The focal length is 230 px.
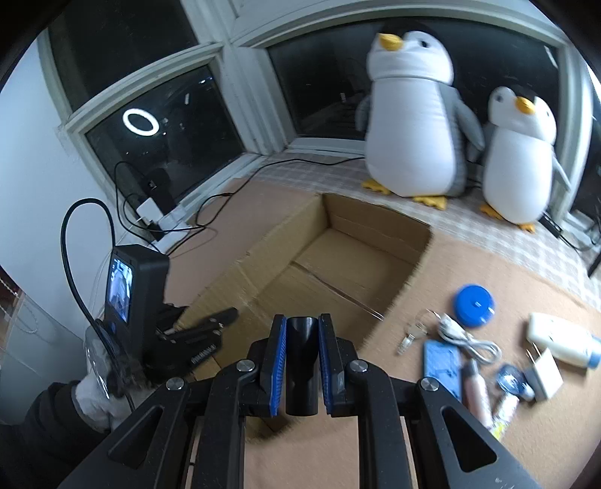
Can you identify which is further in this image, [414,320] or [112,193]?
[112,193]

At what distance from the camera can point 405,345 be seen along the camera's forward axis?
208 mm

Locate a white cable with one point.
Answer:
(466, 340)

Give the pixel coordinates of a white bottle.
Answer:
[564,340]

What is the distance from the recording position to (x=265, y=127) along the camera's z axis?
21.92 inches

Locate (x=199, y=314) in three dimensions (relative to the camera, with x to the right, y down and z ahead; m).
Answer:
(-0.119, 0.062, 0.248)

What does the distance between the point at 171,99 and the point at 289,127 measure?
1.104ft

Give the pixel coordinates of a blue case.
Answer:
[443,369]

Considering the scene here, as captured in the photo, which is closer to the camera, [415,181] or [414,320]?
[414,320]

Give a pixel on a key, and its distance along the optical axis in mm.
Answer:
[411, 335], 211 mm

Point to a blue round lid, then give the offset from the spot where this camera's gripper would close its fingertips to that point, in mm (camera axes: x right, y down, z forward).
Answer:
(474, 305), offset (183, 10, 65)

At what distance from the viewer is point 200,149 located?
519 millimetres

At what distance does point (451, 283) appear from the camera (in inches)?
9.16

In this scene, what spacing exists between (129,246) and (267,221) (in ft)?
0.869

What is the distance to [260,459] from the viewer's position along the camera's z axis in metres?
0.166

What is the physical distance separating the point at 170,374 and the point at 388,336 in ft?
0.684

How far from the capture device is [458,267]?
9.51 inches

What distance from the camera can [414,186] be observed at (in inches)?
12.30

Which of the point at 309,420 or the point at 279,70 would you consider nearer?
the point at 309,420

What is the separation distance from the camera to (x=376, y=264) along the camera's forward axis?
0.900ft

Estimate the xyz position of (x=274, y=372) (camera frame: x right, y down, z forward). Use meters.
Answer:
(-0.009, 0.039, 0.074)

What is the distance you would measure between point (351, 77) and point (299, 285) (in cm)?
43.6

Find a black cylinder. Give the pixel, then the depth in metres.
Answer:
(301, 361), 0.104 metres
